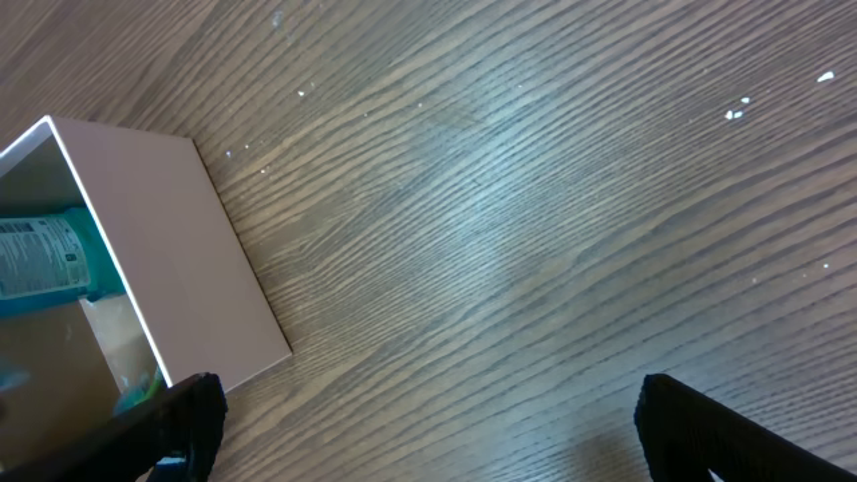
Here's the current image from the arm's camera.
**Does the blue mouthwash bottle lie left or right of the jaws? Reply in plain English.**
The blue mouthwash bottle? left.

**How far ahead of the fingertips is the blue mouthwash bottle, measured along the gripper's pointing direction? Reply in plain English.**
Approx. 19.4 centimetres.

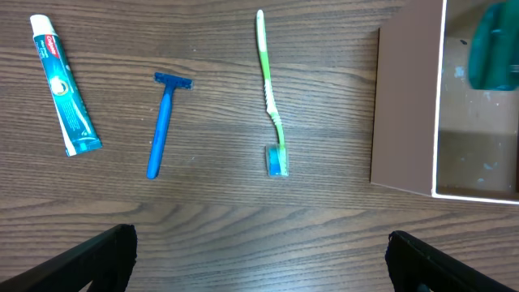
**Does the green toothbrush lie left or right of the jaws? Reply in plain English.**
The green toothbrush? right.

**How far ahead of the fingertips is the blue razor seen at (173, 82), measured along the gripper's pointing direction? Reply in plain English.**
Approx. 21.0 centimetres.

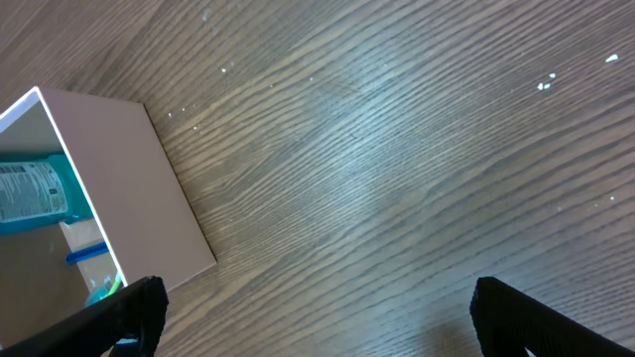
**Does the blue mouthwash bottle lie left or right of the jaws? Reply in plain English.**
The blue mouthwash bottle? left.

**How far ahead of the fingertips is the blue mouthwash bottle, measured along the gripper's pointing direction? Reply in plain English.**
Approx. 19.4 centimetres.

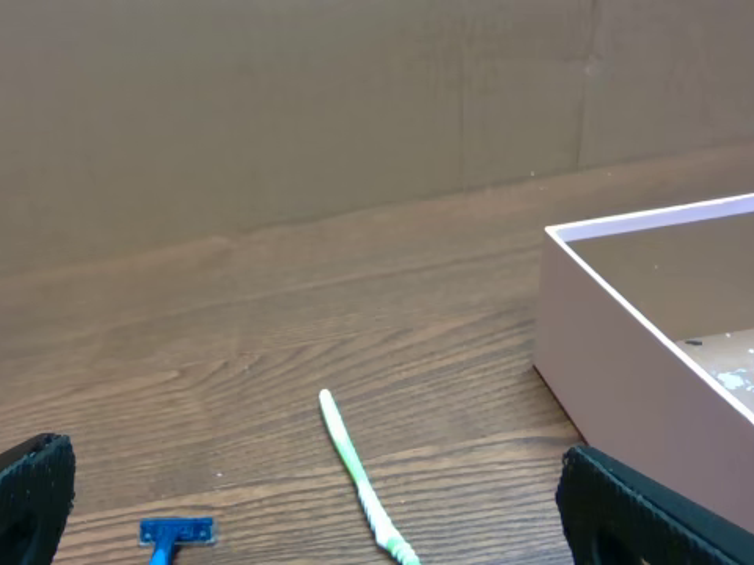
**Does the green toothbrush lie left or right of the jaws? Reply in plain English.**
The green toothbrush? right.

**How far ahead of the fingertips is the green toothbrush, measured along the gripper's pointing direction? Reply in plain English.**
Approx. 9.5 centimetres.

